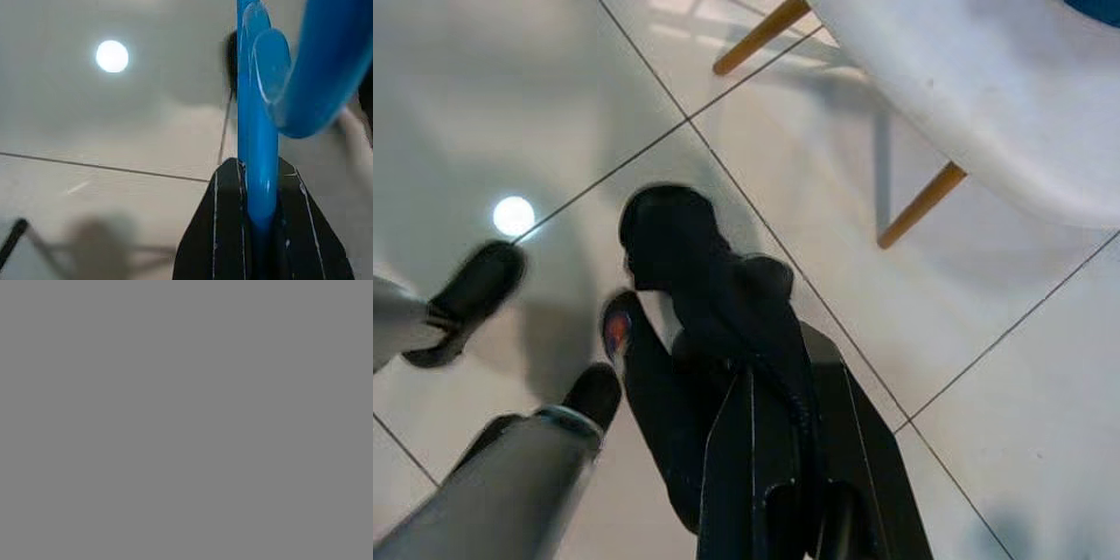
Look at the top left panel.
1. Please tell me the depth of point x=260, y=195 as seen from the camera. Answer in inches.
3.1 inches
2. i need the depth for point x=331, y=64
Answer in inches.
2.3 inches
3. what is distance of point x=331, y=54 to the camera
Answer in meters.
0.057 meters
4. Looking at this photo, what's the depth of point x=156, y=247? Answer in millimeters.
770 millimeters
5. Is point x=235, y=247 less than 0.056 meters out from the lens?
No
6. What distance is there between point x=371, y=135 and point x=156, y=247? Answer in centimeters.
44.2 centimeters
